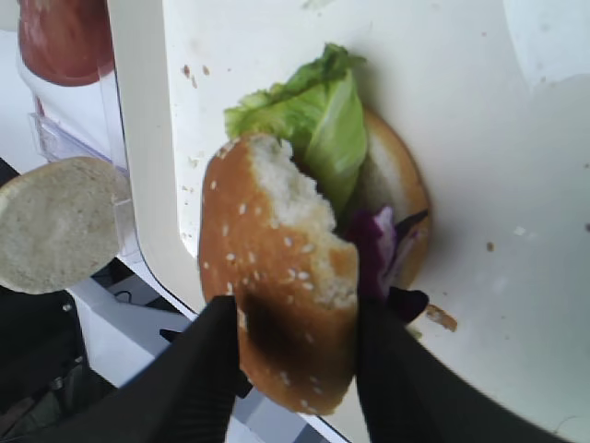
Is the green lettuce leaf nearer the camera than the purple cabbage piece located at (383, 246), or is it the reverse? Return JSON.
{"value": "purple cabbage piece"}

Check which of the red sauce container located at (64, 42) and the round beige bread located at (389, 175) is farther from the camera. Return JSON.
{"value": "red sauce container"}

